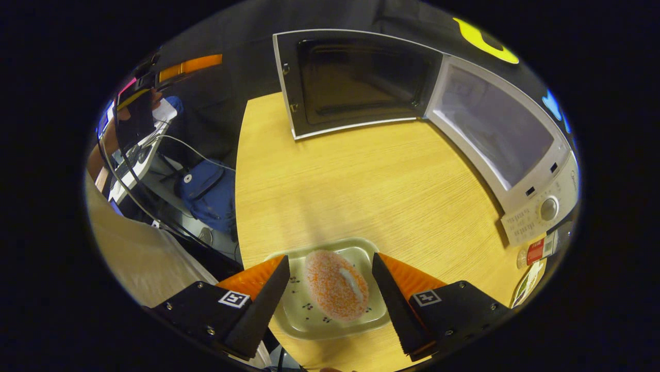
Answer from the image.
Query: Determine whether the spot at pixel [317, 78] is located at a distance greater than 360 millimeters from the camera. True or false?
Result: false
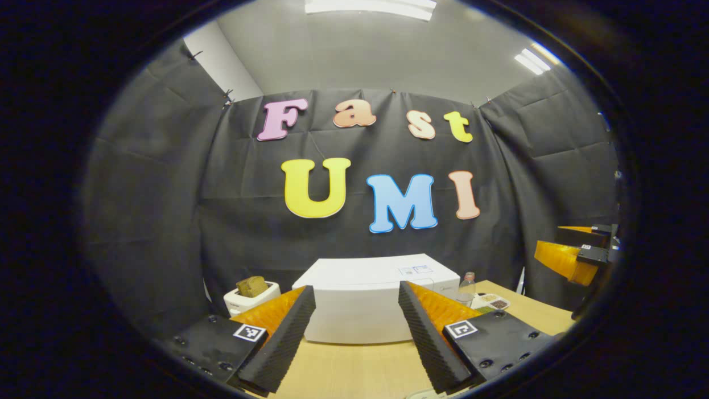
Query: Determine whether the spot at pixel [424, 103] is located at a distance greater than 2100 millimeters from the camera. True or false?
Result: false
